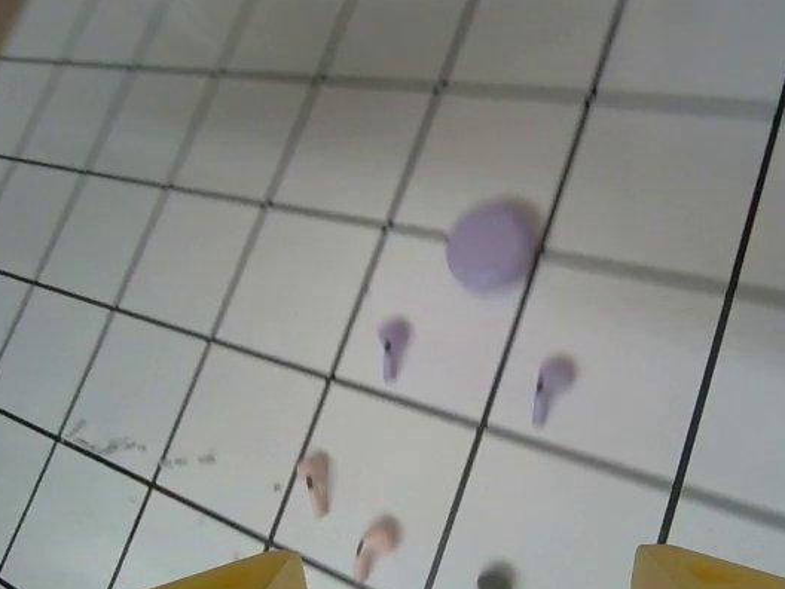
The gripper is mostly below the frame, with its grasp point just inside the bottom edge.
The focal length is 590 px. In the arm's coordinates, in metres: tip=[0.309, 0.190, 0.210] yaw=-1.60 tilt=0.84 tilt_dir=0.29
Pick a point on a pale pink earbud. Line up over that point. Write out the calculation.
Pale pink earbud: pixel (381, 537)
Spot straight below the gripper: (608, 564)
Offset right in the picture: about -0.113 m
Offset up in the picture: about 0.015 m
Picture right, in the arm's axes = (cos(yaw), sin(yaw)) = (cos(-1.60), sin(-1.60)) = (-0.029, -1.000)
Picture up, in the arm's axes = (-sin(yaw), cos(yaw)) = (1.000, -0.029)
Move = offset right * picture right + offset up * picture up = -0.113 * (-0.029, -1.000) + 0.015 * (1.000, -0.029) = (0.018, 0.113) m
Goal = tip + move = (0.309, 0.190) + (0.018, 0.113) = (0.327, 0.303) m
Distance to move = sqrt(0.018^2 + 0.113^2) = 0.114 m
Lined up before the move (within 0.02 m)? 0.114 >= 0.02, so no
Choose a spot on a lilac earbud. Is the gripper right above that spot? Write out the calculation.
Lilac earbud: pixel (555, 377)
Spot straight below the gripper: (608, 564)
Offset right in the picture: about -0.018 m
Offset up in the picture: about 0.092 m
Picture right, in the arm's axes = (cos(yaw), sin(yaw)) = (cos(-1.60), sin(-1.60)) = (-0.029, -1.000)
Picture up, in the arm's axes = (-sin(yaw), cos(yaw)) = (1.000, -0.029)
Move = offset right * picture right + offset up * picture up = -0.018 * (-0.029, -1.000) + 0.092 * (1.000, -0.029) = (0.093, 0.015) m
Goal = tip + move = (0.309, 0.190) + (0.093, 0.015) = (0.402, 0.205) m
Distance to move = sqrt(0.093^2 + 0.015^2) = 0.094 m
Lined up (within 0.02 m)? 0.094 >= 0.02, so no
